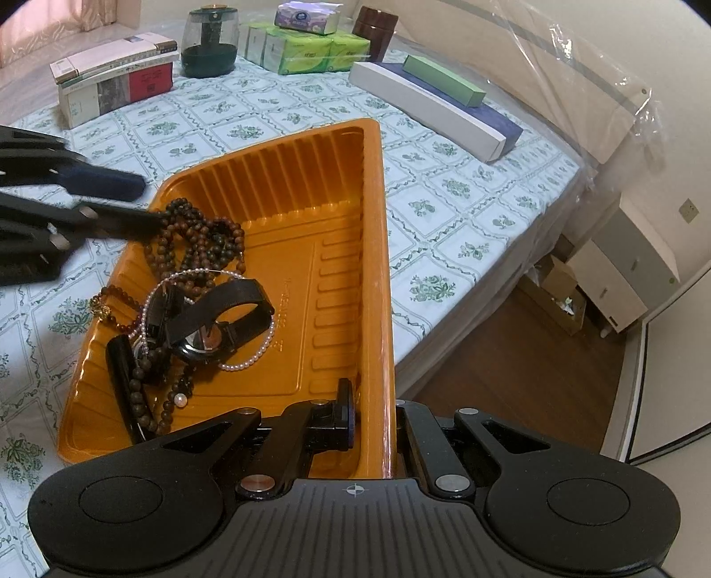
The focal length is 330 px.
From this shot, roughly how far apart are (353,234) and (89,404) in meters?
0.204

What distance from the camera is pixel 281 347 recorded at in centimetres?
18.5

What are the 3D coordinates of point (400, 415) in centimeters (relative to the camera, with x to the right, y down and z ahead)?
(1.4, 3.2, 9.6)

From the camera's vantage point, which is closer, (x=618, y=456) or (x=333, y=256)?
(x=333, y=256)

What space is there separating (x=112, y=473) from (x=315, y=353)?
0.133 m

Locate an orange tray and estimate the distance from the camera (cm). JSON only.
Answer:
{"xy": [337, 213], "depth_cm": 23.9}

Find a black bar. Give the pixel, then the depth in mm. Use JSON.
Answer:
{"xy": [121, 387], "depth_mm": 153}

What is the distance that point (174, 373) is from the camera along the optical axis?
0.183 meters

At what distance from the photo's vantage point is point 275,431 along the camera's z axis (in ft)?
0.256

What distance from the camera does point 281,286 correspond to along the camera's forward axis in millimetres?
212

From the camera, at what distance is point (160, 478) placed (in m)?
0.051

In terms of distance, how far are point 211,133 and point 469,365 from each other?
2.826 feet

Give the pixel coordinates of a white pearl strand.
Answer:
(252, 360)

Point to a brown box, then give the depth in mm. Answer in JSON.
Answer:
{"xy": [376, 26], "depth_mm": 639}

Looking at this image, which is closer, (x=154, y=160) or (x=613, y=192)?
(x=154, y=160)

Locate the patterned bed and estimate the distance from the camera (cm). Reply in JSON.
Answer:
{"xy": [266, 111], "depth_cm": 44.5}

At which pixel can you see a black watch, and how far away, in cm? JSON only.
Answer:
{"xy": [213, 315], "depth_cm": 16.9}

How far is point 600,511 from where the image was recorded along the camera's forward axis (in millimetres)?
39

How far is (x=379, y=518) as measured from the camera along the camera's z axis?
0.048 meters

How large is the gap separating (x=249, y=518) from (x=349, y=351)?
0.128 metres

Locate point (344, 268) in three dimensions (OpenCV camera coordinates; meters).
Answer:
(-0.007, -0.025, 0.206)

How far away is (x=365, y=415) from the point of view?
0.095 m

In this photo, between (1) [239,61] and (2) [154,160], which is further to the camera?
(1) [239,61]
